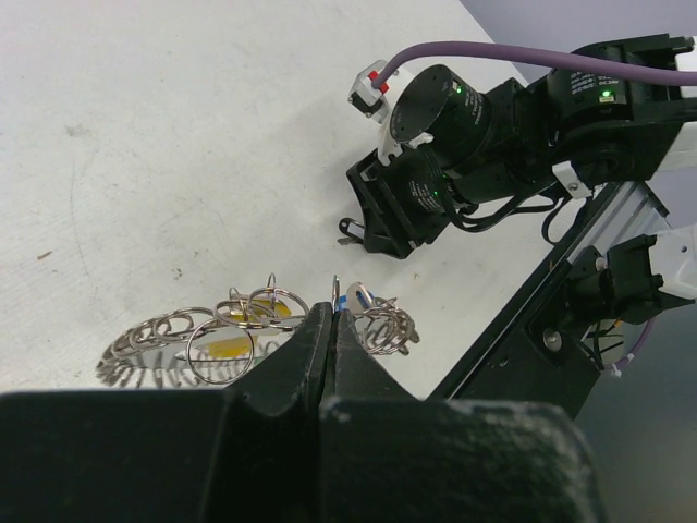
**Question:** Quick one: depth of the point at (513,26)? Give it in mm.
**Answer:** 728 mm

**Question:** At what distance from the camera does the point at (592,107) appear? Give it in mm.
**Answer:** 241 mm

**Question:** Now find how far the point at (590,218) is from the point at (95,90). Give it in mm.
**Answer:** 694 mm

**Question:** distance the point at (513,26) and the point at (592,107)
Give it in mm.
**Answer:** 602 mm

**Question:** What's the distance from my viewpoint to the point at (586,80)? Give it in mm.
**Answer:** 244 mm

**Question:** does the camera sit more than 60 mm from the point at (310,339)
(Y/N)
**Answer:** Y

